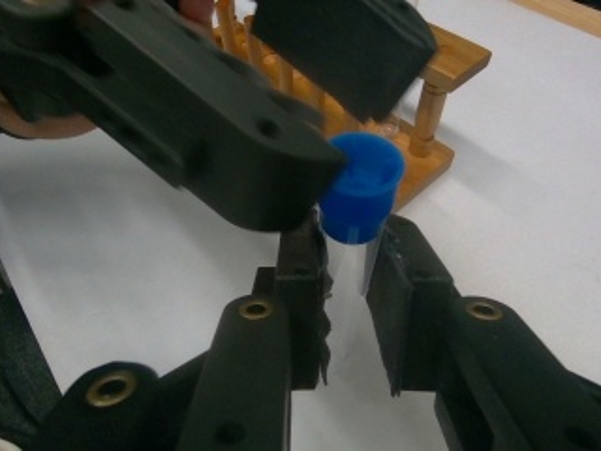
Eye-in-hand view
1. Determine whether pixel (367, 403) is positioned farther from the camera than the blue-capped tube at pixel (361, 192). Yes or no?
yes
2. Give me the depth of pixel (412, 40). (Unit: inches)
About 3.2 in.
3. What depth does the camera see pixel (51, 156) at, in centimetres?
Maybe 29.2 cm.
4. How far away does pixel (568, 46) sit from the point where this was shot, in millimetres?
About 365 mm from the camera.
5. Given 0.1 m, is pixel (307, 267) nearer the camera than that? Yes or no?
yes
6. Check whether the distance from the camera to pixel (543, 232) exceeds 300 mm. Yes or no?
no
